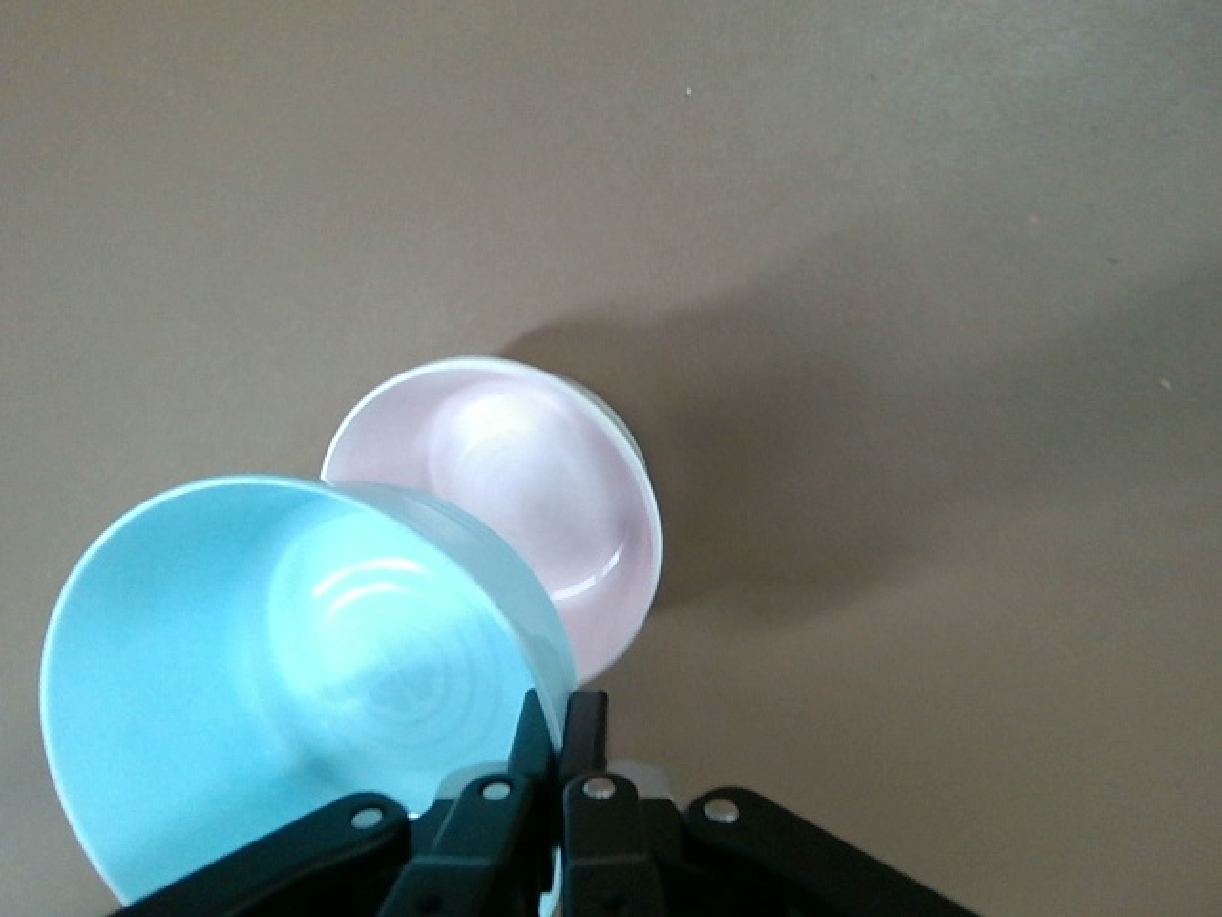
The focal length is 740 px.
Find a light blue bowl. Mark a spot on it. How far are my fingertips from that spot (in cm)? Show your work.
Where the fingertips would meet: at (567, 730), depth ≈ 16.4 cm
Light blue bowl: at (270, 648), depth ≈ 17.9 cm
Forward = object depth − fingertip depth = 17.9 − 16.4 = 1.5 cm
Right of the fingertips ≈ -7.3 cm
Down from the fingertips ≈ -1.4 cm
Total distance = √(forward² + right² + down²) = √(1.5² + (-7.3)² + (-1.4)²) = 7.6 cm
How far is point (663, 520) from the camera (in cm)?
27.9
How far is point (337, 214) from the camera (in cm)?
27.0
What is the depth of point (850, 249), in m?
0.241
